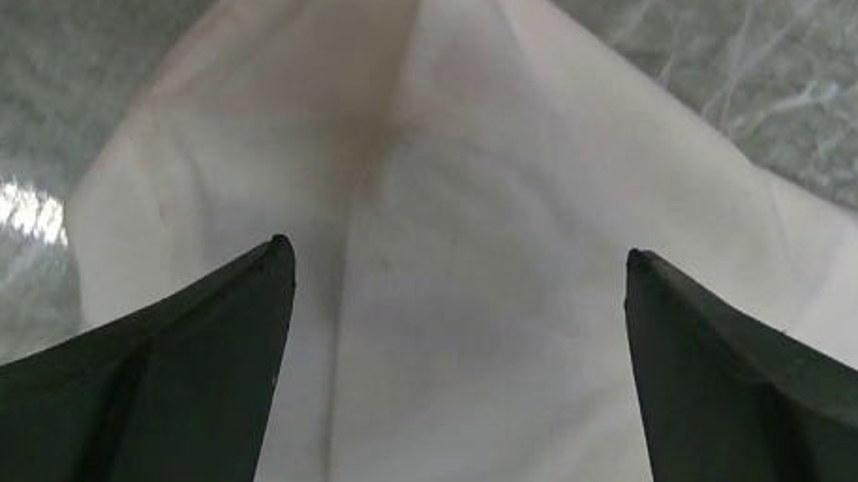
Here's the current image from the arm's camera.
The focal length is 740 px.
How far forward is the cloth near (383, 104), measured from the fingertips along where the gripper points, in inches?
About 2 in
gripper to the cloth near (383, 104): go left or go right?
Left
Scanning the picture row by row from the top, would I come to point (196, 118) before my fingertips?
Yes
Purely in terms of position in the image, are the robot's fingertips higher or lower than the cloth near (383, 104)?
Lower
